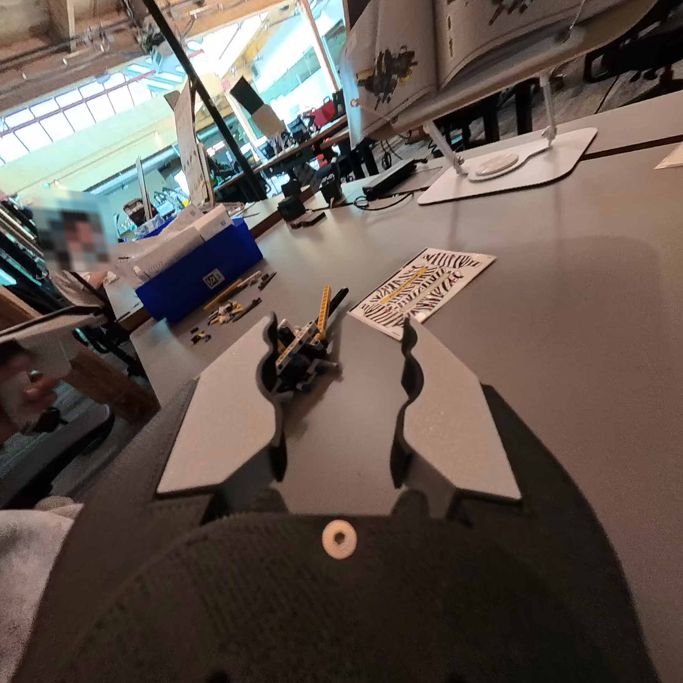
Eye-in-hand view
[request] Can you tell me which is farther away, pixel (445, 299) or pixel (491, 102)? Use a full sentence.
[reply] Between pixel (445, 299) and pixel (491, 102), the object deeper in the scene is pixel (491, 102).
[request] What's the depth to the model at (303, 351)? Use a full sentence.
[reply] The depth of the model at (303, 351) is 307 mm.
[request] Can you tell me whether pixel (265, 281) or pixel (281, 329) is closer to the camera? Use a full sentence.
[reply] From the camera's viewpoint, the closer of pixel (265, 281) and pixel (281, 329) is pixel (281, 329).
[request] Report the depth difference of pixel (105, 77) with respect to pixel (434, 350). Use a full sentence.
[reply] With pixel (434, 350) set to zero depth, pixel (105, 77) sits at 4684 mm.
